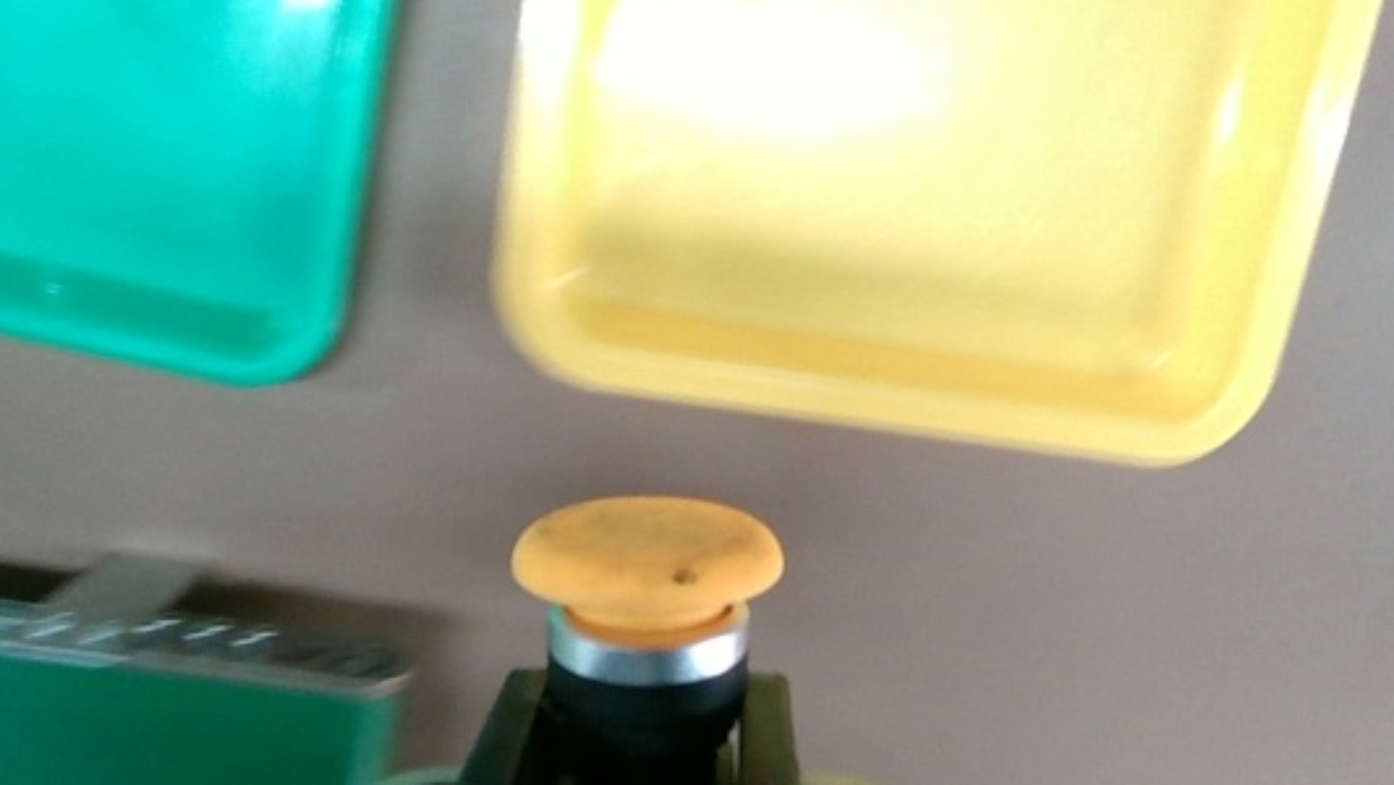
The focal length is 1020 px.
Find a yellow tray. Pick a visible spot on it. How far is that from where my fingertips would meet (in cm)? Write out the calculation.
Where the fingertips would meet: pixel (651, 736), depth: about 16.4 cm
Yellow tray: pixel (940, 51), depth: about 34.0 cm
Forward = object depth - fingertip depth = 34.0 - 16.4 = 17.6 cm
Right of the fingertips: about 8.5 cm
Down from the fingertips: about -16.6 cm
Straight-line distance = sqrt(forward^2 + right^2 + down^2) = sqrt(17.6^2 + 8.5^2 + (-16.6)^2) = 25.6 cm
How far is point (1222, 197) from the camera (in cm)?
35.4
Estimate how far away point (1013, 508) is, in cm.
38.0
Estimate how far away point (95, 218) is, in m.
0.334
